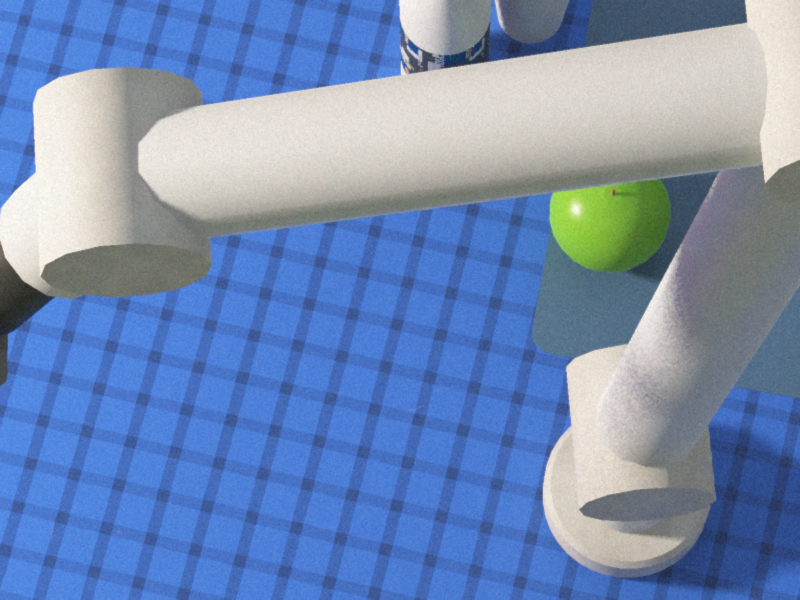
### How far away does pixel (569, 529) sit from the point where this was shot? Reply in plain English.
Maybe 2.17 metres.

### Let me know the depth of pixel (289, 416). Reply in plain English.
2.23 metres.

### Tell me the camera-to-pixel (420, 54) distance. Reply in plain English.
Pixel (420, 54) sits about 2.20 metres away.

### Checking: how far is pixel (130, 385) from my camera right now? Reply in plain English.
Roughly 2.24 metres.

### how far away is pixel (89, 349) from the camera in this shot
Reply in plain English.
2.25 metres, roughly.

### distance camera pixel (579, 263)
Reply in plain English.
It's about 2.23 metres away.

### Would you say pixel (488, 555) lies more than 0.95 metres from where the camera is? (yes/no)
yes

